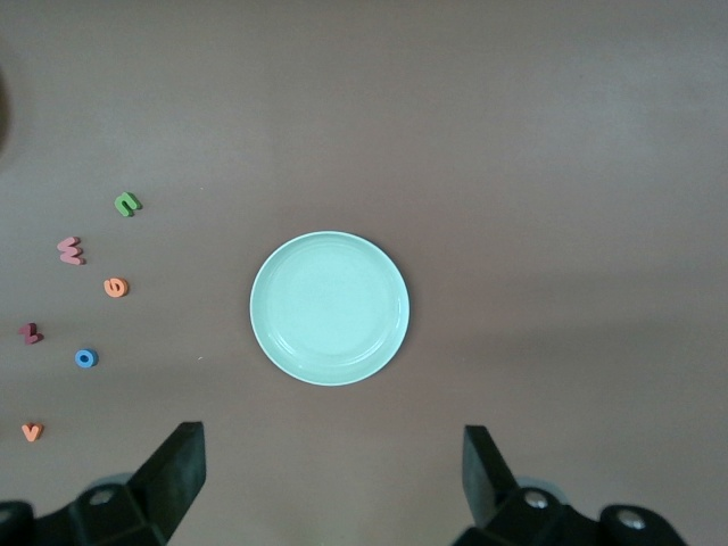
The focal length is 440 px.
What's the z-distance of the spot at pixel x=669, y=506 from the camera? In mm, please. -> ~611 millimetres
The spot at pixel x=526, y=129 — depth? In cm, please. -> ~52.7 centimetres
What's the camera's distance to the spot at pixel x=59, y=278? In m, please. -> ~0.572 metres
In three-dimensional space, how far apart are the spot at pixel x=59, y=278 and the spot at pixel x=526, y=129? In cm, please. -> ~62.3 centimetres
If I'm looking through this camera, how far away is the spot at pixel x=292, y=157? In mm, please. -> ~538 millimetres
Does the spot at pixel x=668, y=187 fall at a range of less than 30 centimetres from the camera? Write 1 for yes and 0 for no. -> 0
